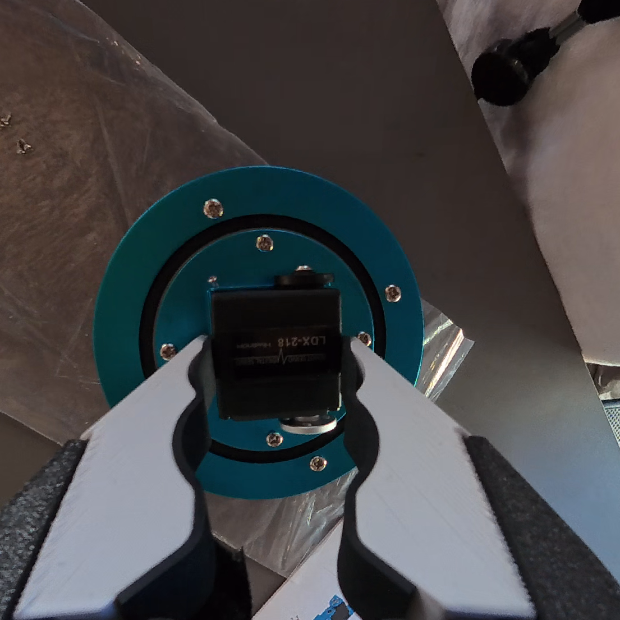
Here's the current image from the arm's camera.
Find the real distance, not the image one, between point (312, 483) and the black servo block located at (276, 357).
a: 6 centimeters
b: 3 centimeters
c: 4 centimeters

a

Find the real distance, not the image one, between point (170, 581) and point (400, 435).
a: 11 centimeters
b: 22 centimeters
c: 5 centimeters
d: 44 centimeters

c

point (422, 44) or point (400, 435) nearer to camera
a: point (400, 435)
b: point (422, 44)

a

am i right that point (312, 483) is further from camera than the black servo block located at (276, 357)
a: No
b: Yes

b

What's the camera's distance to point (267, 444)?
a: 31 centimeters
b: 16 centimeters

b

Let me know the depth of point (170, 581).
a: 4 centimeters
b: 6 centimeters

b

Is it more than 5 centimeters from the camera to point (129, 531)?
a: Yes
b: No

a

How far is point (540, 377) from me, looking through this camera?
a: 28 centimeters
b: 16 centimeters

a

